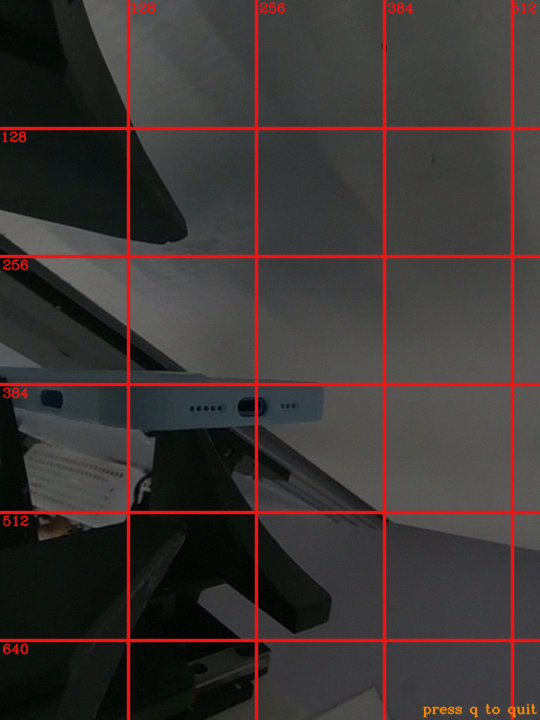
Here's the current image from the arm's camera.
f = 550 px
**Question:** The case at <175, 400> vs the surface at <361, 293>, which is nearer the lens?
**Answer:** the case at <175, 400>

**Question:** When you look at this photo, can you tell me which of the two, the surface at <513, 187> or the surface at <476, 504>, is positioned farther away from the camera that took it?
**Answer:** the surface at <476, 504>

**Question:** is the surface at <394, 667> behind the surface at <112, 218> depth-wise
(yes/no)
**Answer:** yes

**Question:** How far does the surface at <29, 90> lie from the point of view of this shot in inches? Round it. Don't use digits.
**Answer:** three inches

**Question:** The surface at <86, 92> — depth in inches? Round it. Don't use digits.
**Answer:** three inches

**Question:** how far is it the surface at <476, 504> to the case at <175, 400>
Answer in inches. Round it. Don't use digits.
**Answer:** sixteen inches

